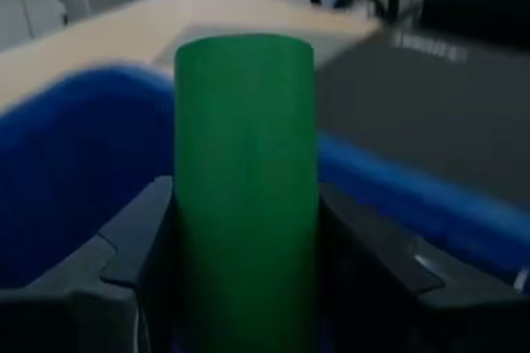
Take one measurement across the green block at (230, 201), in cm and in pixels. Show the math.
Physical size ~ 2.9 cm
Edges: (177, 201), (317, 201)
Size in pixels = 317 - 177 = 140 px
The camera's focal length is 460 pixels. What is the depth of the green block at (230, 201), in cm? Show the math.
Distance from the camera = focal length * physical size / size in pixels = 460 * 2.9 / 140 = 9.5 cm
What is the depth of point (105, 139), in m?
0.370
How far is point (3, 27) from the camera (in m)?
2.401
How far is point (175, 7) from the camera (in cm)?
107.5
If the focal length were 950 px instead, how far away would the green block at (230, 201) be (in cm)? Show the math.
Distance from the camera = focal length * physical size / size in pixels = 950 * 2.9 / 140 = 19.7 cm
